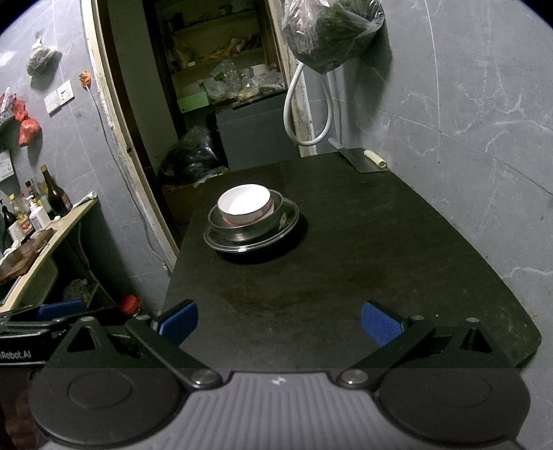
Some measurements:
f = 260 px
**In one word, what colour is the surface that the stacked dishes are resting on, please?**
Black

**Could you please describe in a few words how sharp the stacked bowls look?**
Reasonably sharp and clear

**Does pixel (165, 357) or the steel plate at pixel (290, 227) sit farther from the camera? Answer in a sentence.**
The steel plate at pixel (290, 227) sits farther back.

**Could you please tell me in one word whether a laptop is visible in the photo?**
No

